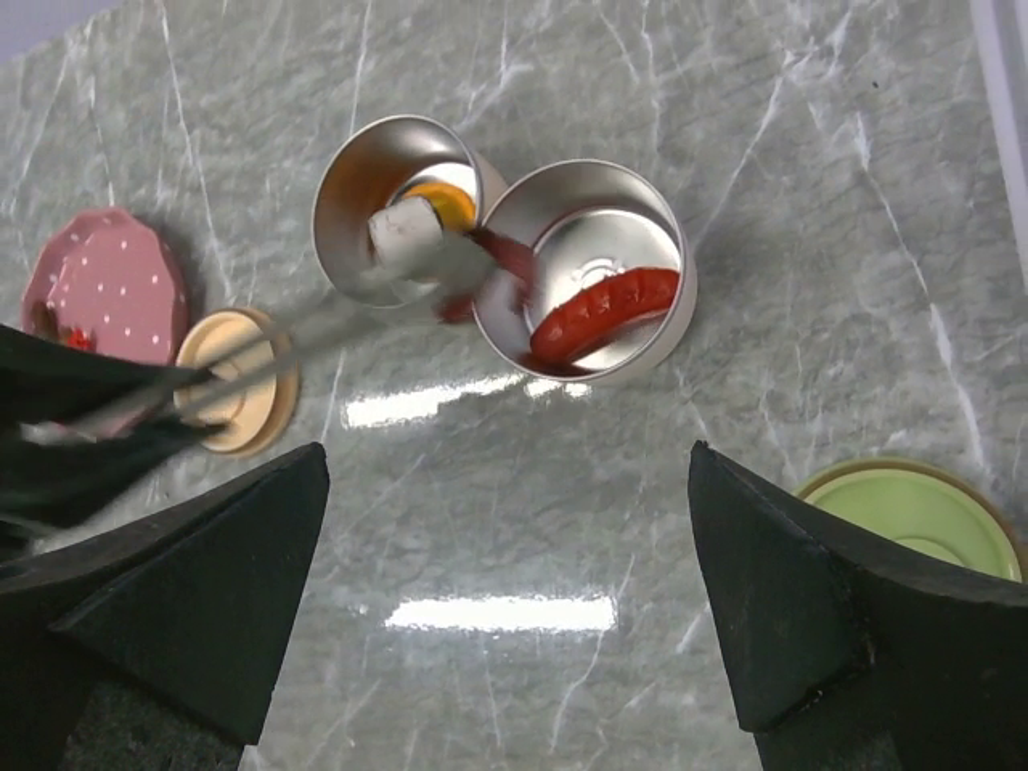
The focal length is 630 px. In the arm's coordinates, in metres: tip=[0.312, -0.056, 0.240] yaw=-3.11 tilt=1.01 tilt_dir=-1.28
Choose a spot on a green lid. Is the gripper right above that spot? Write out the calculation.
Green lid: pixel (908, 501)
Where the gripper would land: (676, 444)
Error right in the picture ≈ 0.114 m
Error up in the picture ≈ -0.028 m
Picture right, in the arm's axes = (cos(yaw), sin(yaw)) = (cos(-3.11), sin(-3.11)) = (-1.000, -0.032)
Picture up, in the arm's axes = (-sin(yaw), cos(yaw)) = (0.032, -1.000)
Move = error right * picture right + error up * picture up = 0.114 * (-1.000, -0.032) + (-0.028) * (0.032, -1.000) = (-0.115, 0.024) m
Goal = tip + move = (0.312, -0.056) + (-0.115, 0.024) = (0.197, -0.032) m
Distance to move = sqrt((-0.115)^2 + 0.024^2) = 0.117 m
Lined up (within 0.02 m)? 0.117 >= 0.02, so no
